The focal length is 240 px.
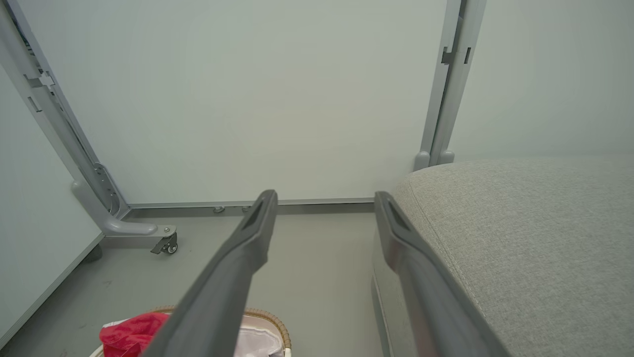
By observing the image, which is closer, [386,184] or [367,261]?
[367,261]

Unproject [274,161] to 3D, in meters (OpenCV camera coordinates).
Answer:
(-0.122, -0.046, 0.714)

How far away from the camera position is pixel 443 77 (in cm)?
58.7

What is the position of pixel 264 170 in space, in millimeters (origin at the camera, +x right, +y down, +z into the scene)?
(-155, -22, 730)

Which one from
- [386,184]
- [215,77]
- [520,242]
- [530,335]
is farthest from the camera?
[386,184]

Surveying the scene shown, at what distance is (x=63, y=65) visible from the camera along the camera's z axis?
1.873 feet

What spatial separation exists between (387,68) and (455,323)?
61.4cm

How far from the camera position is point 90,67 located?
575mm

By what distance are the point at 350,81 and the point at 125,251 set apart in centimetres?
83.9

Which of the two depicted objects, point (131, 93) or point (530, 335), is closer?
point (530, 335)

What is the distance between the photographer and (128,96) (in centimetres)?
61.6

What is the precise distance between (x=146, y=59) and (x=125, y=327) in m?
0.569

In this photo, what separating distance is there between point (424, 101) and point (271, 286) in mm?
611

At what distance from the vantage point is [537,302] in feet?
0.666

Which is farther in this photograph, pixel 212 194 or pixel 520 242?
pixel 212 194

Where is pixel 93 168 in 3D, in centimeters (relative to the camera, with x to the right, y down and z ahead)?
(-67.6, -2.7, 71.3)

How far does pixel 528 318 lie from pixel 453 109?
0.550 metres

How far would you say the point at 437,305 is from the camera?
61mm

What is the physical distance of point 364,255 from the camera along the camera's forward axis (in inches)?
26.79

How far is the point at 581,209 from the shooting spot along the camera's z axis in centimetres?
27.1

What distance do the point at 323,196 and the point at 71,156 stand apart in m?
0.712

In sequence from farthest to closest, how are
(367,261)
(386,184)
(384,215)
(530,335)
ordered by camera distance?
(386,184) → (367,261) → (530,335) → (384,215)

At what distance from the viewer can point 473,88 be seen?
0.596 metres
